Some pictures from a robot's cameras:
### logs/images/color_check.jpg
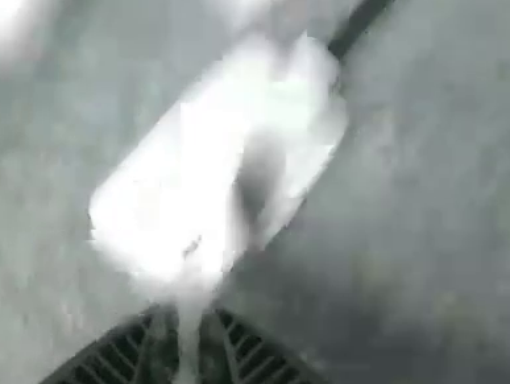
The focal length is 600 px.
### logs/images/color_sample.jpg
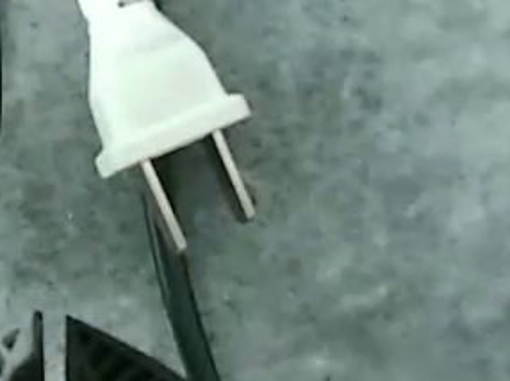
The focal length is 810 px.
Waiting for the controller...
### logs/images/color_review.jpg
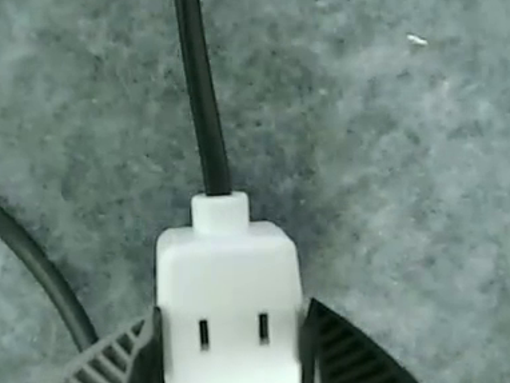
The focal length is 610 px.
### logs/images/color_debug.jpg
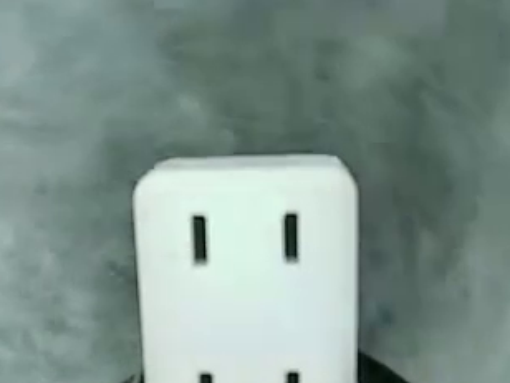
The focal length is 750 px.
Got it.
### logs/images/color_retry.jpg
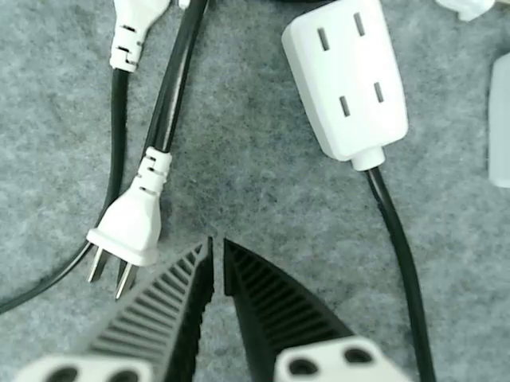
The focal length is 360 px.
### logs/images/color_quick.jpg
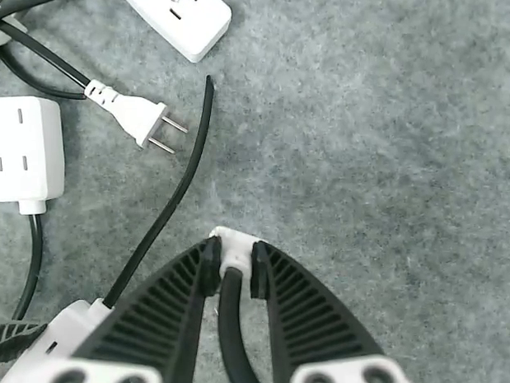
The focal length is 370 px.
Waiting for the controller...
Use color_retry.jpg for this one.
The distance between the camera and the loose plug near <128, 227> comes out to 10.5 cm.
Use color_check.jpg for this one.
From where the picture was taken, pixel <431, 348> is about 14.8 cm away.
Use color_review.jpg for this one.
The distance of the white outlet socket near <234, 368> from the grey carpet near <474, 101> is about 6.4 cm.
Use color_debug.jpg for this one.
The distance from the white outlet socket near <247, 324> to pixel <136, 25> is 3.9 cm.
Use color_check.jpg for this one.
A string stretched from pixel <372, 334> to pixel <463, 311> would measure 2.3 cm.
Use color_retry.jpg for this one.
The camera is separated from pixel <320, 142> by 11.4 cm.
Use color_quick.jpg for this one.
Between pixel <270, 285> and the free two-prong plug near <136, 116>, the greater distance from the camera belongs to the free two-prong plug near <136, 116>.
